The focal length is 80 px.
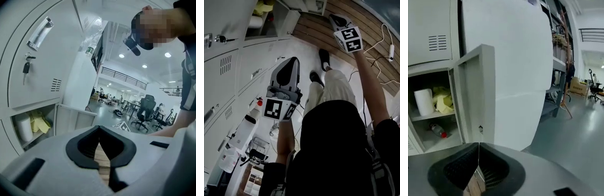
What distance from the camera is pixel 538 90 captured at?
488 millimetres

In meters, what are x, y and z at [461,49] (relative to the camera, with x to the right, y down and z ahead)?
(-0.164, -0.203, 0.260)

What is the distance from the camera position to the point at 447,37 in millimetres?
214

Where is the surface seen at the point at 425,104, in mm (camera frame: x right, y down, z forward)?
(-384, 24, 254)

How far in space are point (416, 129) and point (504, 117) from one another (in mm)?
536

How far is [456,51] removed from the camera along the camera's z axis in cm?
25.0

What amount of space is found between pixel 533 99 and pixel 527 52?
25.2 cm

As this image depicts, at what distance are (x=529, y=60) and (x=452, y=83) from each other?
370mm

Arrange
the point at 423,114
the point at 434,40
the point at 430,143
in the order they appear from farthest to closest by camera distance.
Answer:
the point at 430,143, the point at 423,114, the point at 434,40

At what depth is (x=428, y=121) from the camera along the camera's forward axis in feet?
1.317

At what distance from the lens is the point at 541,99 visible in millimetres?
537

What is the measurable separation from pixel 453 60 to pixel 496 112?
0.938ft

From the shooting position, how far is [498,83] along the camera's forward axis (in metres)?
0.329

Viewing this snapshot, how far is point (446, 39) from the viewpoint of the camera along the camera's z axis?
0.212 m

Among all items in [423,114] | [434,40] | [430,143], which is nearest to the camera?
[434,40]

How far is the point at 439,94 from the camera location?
335mm

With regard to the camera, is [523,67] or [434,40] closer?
[434,40]

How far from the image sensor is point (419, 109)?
239 mm

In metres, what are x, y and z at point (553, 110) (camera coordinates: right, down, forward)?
(0.757, 0.179, 1.246)

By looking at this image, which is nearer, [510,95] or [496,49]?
[496,49]

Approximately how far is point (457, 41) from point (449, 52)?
5.7cm

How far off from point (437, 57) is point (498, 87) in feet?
0.887

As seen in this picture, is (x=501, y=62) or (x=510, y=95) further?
(x=510, y=95)
